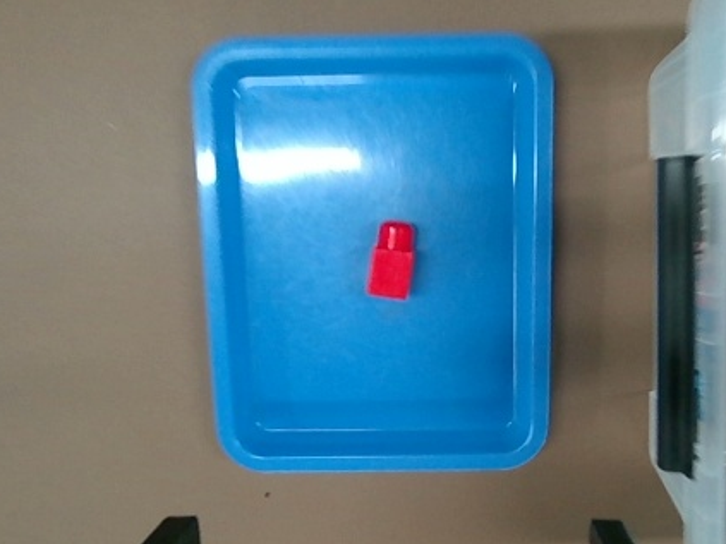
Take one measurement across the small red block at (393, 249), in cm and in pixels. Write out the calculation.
True span ≈ 5.9 cm
Edges: (387, 298), (398, 221)
Span in the image = √((398 − 387)² + (298 − 221)²) = 78 px
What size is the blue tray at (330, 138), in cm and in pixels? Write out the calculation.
True span ≈ 32.9 cm
Edges: (373, 38), (373, 469)
Span in the image = 469 − 38 = 431 px
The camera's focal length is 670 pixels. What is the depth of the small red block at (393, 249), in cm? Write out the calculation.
Depth = focal length × true span ÷ span in the image = 670 × 5.9 ÷ 78 = 50.7 cm
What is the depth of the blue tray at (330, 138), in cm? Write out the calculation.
Depth = focal length × true span ÷ span in the image = 670 × 32.9 ÷ 431 = 51.1 cm
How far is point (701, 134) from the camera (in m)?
0.353
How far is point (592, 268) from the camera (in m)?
0.534
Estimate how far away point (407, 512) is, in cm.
56.9
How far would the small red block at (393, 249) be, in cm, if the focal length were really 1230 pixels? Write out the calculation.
Depth = focal length × true span ÷ span in the image = 1230 × 5.9 ÷ 78 = 93.0 cm
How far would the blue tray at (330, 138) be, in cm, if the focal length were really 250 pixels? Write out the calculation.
Depth = focal length × true span ÷ span in the image = 250 × 32.9 ÷ 431 = 19.1 cm
